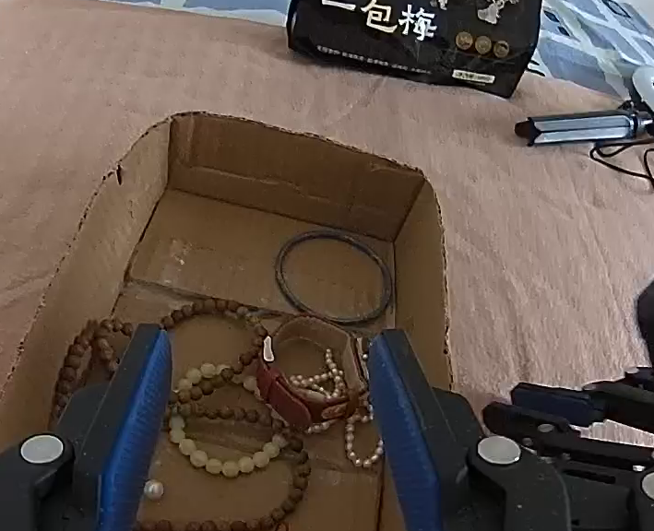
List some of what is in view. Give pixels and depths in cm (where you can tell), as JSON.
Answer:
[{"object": "black snack bag", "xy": [417, 17], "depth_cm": 47.6}, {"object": "pale bead bracelet", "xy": [219, 451]}, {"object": "dark bangle", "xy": [336, 264]}, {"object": "cardboard box", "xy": [435, 253], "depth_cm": 29.7}]

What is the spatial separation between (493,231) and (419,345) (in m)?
0.156

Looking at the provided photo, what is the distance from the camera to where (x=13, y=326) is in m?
0.268

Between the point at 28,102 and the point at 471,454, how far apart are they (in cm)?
41.6

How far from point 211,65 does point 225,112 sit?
0.064 meters

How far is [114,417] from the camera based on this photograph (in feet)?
0.283

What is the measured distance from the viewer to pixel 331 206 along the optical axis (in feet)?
1.169

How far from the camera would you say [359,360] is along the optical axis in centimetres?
29.7

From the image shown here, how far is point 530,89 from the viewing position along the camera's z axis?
55.8 centimetres

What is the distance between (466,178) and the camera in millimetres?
440

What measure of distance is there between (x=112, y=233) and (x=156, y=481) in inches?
5.08

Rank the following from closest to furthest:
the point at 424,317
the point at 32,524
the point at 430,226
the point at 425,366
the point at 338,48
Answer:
the point at 32,524 → the point at 425,366 → the point at 424,317 → the point at 430,226 → the point at 338,48

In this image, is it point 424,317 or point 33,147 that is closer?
point 424,317

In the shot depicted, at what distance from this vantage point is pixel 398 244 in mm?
353

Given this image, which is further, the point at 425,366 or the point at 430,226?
the point at 430,226

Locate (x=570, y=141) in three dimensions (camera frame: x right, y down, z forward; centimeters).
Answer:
(23.9, -11.4, 50.9)

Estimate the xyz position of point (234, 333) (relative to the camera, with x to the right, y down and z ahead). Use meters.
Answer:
(-0.048, 0.036, 0.299)

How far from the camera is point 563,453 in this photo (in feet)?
0.755
